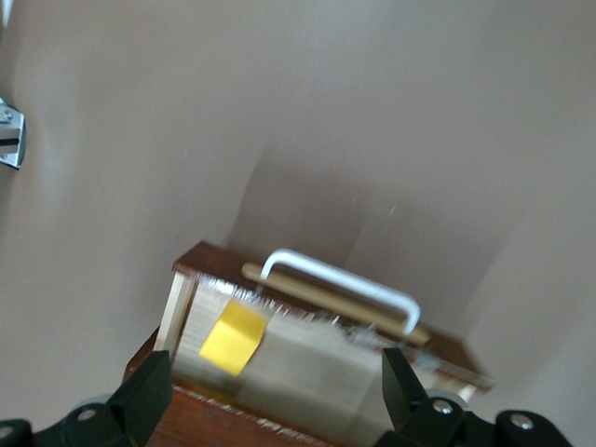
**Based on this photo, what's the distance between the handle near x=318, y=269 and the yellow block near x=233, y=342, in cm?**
11.7 cm

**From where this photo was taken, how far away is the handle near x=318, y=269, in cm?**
37.6 cm

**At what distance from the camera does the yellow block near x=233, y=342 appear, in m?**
0.377 m

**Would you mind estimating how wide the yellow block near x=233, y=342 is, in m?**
0.050 m

